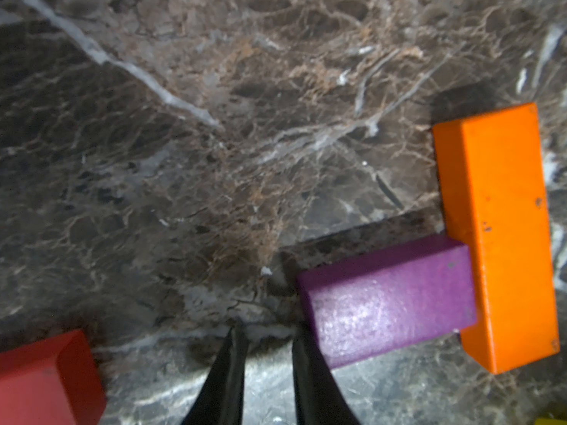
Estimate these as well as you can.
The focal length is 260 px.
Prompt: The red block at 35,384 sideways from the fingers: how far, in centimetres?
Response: Left by 6.7 centimetres

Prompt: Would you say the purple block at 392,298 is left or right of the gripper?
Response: Right

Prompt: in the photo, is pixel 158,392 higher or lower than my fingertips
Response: Lower

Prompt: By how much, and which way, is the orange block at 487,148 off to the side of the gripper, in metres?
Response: Right by 0.074 metres

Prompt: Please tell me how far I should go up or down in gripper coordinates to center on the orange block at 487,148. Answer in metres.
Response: Up by 0.061 metres

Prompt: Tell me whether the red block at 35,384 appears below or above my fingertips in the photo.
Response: Below

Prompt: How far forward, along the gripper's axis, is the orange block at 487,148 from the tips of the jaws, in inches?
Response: Approximately 0.8 inches

